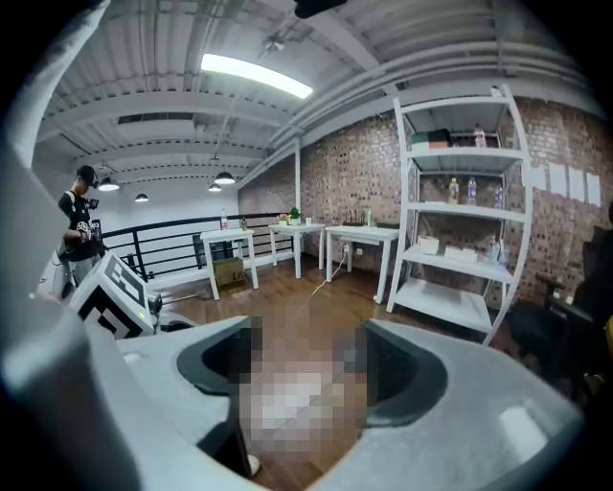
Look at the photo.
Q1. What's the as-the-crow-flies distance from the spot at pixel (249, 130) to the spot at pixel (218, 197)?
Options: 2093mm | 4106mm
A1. 4106mm

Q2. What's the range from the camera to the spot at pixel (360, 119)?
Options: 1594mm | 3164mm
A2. 1594mm

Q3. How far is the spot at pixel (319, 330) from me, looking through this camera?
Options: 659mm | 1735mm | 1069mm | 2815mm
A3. 1069mm

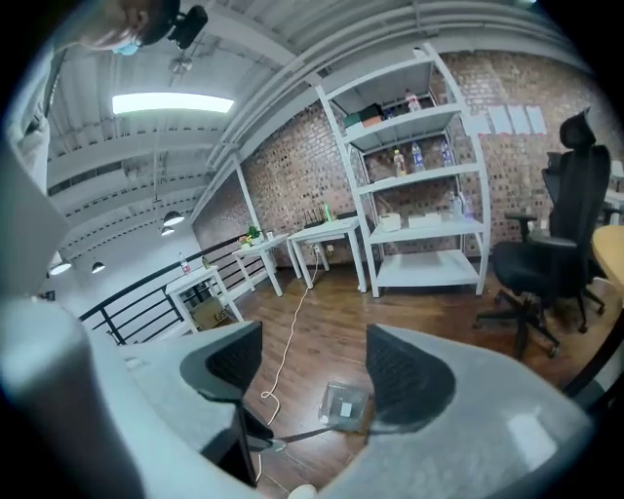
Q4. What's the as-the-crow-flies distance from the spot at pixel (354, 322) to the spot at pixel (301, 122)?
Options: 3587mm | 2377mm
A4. 2377mm

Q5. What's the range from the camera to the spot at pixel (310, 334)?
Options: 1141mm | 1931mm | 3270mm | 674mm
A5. 1141mm

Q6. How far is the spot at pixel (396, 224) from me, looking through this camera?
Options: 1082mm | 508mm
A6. 1082mm

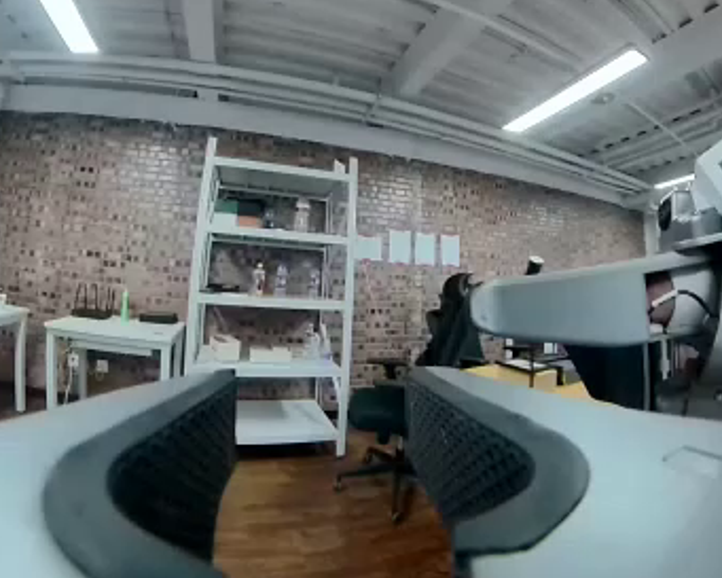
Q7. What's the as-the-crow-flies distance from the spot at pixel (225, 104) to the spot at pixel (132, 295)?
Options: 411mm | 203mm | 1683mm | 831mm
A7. 1683mm

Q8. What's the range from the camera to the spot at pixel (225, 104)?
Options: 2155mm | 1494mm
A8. 2155mm

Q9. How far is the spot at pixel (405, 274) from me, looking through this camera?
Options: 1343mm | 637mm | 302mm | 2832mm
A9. 2832mm

